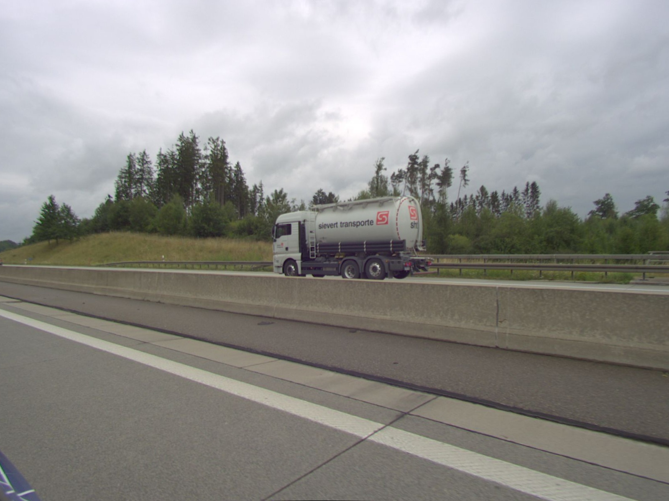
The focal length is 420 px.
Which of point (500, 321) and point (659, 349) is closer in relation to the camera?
point (659, 349)

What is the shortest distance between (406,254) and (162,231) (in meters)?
66.4

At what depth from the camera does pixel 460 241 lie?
698 inches

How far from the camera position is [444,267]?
16.5m

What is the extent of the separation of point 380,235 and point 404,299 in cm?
1135

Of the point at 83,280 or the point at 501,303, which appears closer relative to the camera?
the point at 501,303

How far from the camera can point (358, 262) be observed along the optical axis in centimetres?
1967

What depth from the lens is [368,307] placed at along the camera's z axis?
25.2ft

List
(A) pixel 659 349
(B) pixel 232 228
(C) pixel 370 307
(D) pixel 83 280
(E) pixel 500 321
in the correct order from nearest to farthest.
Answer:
(A) pixel 659 349
(E) pixel 500 321
(C) pixel 370 307
(D) pixel 83 280
(B) pixel 232 228

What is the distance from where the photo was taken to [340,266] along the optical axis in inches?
771

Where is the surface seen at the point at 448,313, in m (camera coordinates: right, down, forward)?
(1.82, 0.98, 6.75)

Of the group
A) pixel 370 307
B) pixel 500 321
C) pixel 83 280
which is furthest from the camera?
pixel 83 280

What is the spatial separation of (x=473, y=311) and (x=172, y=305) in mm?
8680

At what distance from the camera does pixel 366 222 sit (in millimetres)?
18817

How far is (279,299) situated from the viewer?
362 inches

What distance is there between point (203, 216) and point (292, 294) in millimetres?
60832

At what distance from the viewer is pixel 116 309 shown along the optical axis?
11.3 m

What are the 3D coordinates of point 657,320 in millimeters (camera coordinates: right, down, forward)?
(3895, 824, 5151)

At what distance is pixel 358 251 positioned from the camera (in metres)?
19.2

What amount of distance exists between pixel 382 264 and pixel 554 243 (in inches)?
1134

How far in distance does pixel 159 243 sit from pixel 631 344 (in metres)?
64.8

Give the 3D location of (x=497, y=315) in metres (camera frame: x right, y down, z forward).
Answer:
(2.43, 0.94, 6.28)

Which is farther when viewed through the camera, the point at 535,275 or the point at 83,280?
the point at 535,275
